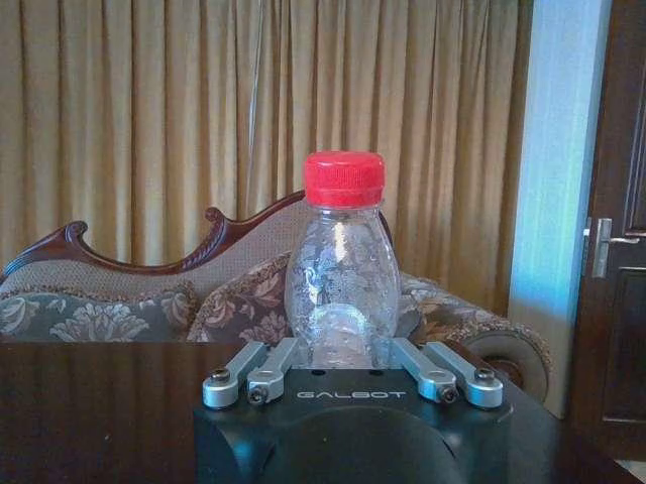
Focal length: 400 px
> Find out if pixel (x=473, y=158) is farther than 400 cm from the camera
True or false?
False
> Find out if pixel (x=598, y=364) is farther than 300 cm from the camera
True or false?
False
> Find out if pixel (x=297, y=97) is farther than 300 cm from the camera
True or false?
False
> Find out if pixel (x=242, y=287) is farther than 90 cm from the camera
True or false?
True
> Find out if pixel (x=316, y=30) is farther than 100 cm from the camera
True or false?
True
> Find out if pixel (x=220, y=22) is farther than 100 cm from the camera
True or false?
True
